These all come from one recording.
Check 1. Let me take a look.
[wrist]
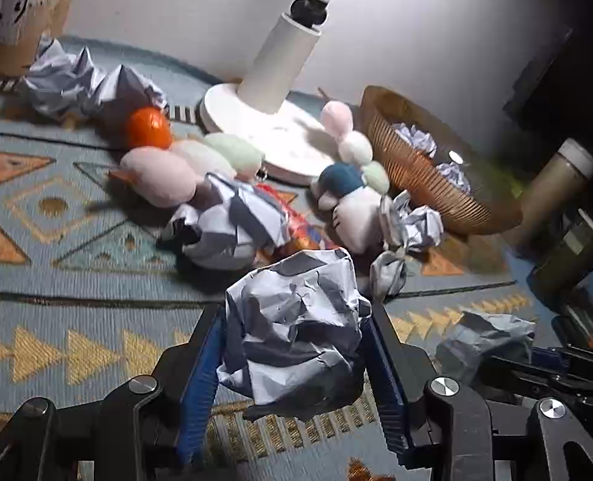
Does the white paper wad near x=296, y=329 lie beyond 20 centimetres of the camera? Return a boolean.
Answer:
False
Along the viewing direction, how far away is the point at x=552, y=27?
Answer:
49.3 centimetres.
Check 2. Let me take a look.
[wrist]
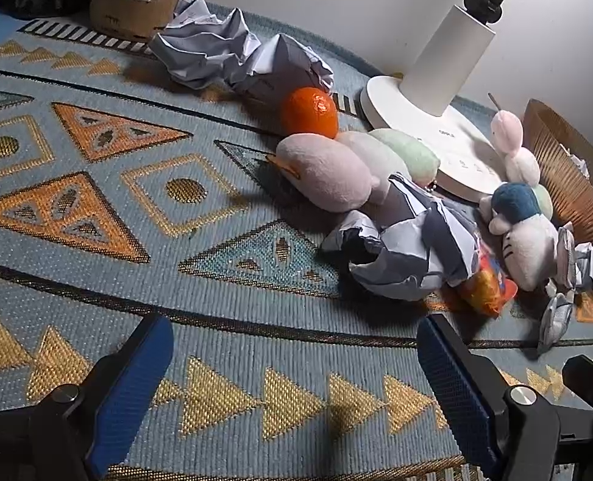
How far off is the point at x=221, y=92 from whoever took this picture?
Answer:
23.3 centimetres.
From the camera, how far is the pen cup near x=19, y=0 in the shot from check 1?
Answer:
18.3 centimetres.
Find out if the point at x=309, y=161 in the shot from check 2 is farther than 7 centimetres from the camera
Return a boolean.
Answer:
True
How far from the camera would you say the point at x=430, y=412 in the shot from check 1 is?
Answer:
7.2 centimetres.
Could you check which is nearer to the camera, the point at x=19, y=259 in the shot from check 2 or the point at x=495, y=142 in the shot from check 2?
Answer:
The point at x=19, y=259 in the shot from check 2.
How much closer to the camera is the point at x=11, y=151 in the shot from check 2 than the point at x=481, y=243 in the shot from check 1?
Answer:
34.0 centimetres.
